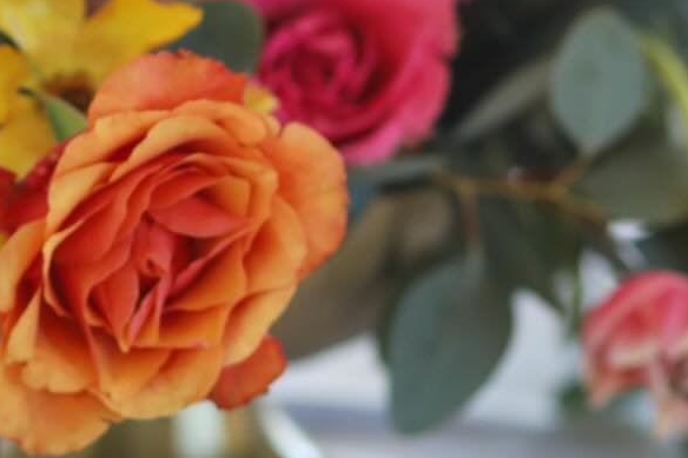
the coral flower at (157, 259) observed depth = 0.61 metres
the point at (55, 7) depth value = 0.69 metres
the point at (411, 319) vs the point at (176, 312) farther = the point at (411, 319)
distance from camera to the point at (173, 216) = 0.61 metres
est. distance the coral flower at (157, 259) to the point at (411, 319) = 0.22 metres
